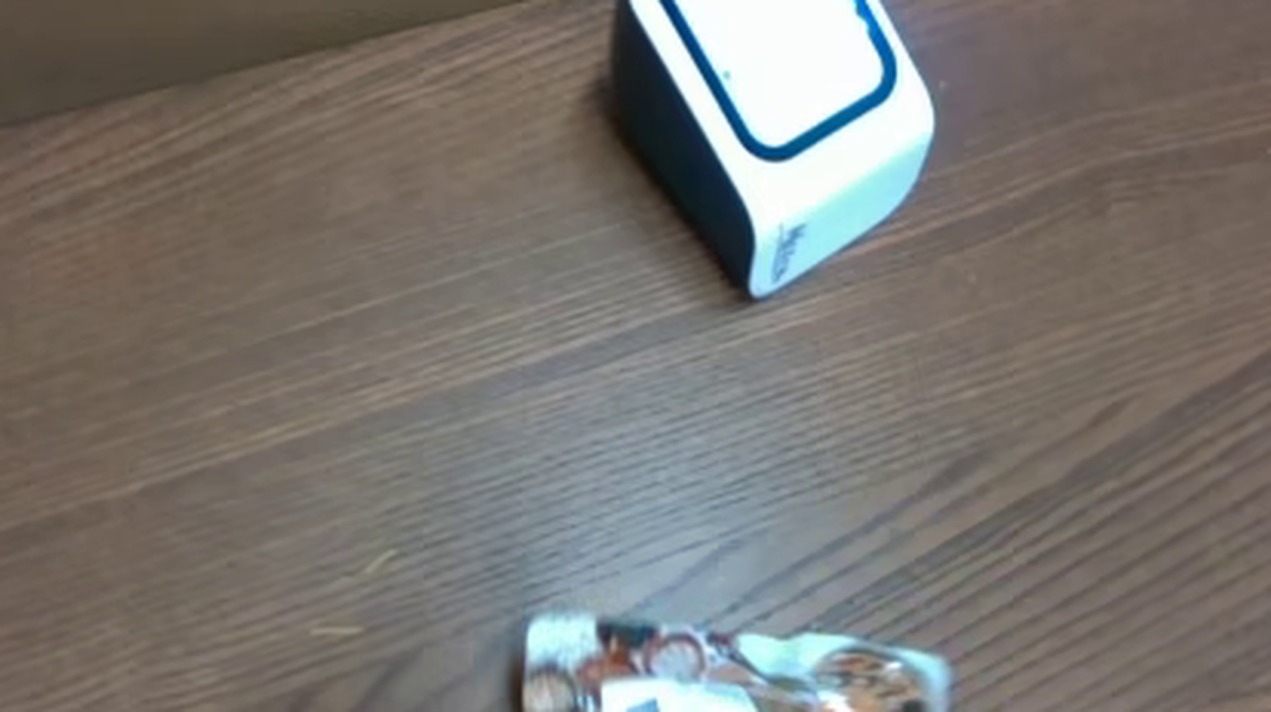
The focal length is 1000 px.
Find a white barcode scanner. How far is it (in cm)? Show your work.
Location: (775, 108)
Endpoints: (640, 153), (880, 9)
Span in pixels = sqrt((880 - 640)**2 + (153 - 9)**2) = 280 px
Real span ~ 10.3 cm
Distance = focal length * real span / span in pixels = 1000 * 10.3 / 280 = 36.8 cm
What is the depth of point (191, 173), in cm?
40.1
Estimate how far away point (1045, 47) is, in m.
0.46
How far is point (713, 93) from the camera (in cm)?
34.5
